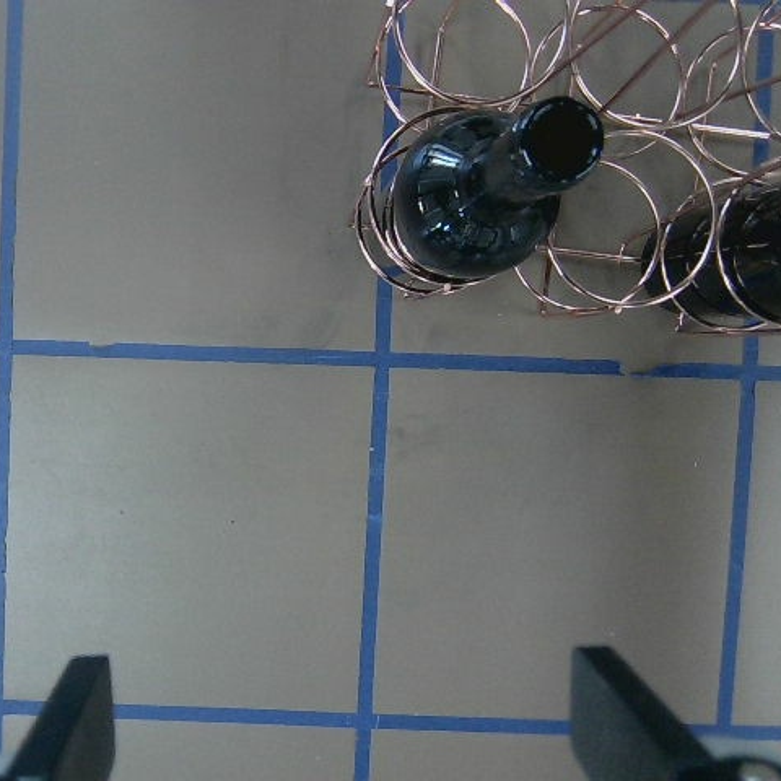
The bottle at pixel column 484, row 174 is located 193 millimetres from the end effector's fingertips.
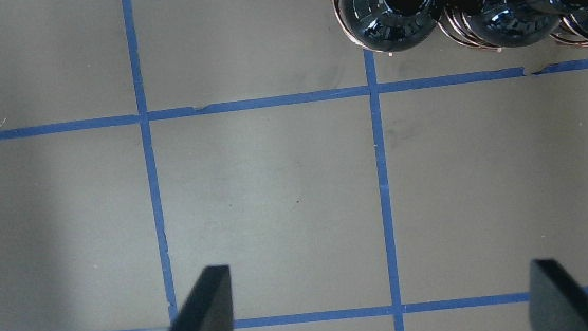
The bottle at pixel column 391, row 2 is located 136 millimetres from the end effector's fingertips.
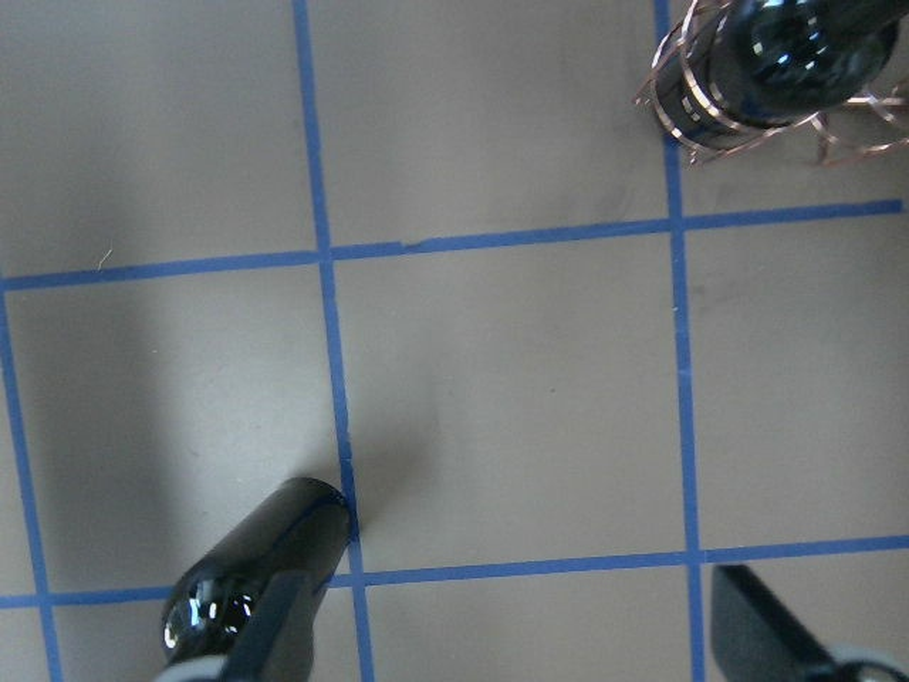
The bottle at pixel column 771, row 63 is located 251 millimetres from the end effector's fingertips.
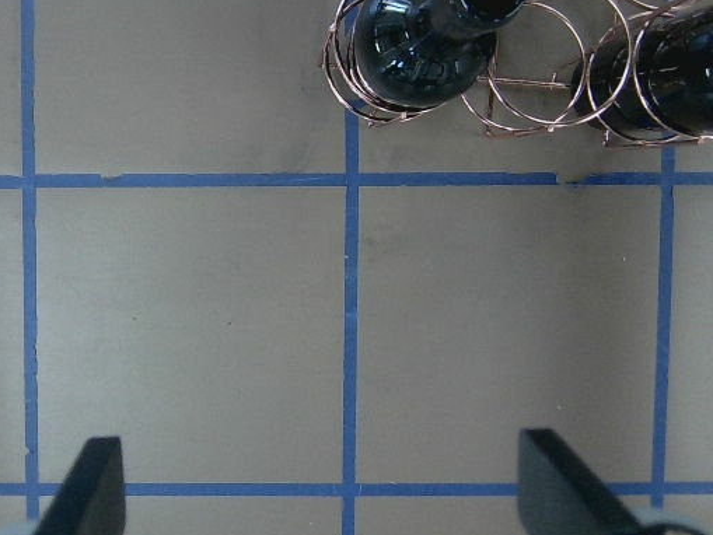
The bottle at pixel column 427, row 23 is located 196 millimetres from the end effector's fingertips.
